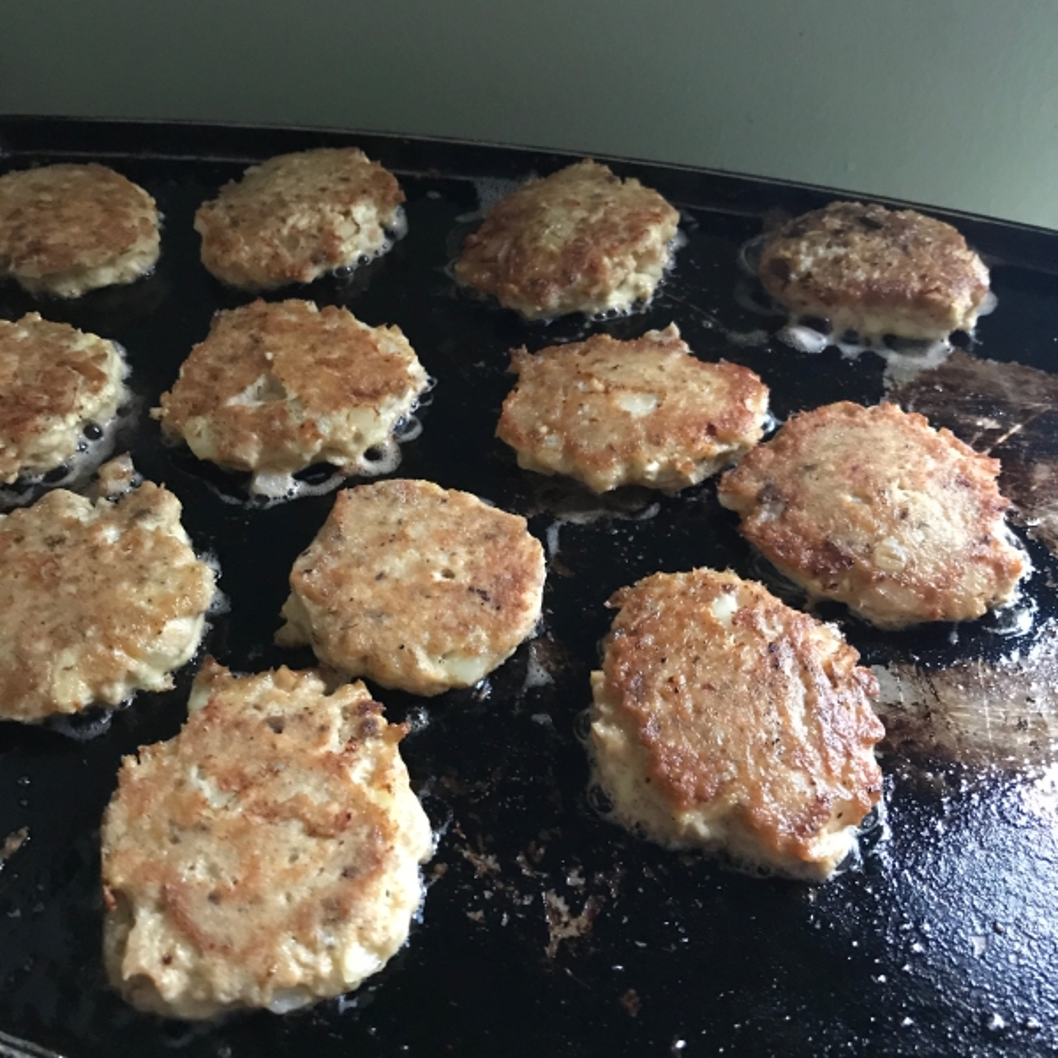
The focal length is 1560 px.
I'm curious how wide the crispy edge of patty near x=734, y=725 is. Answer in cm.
approximately 7.5 cm
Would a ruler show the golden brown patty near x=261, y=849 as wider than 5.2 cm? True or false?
true
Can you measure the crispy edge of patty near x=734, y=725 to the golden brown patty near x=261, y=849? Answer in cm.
approximately 10.4 cm
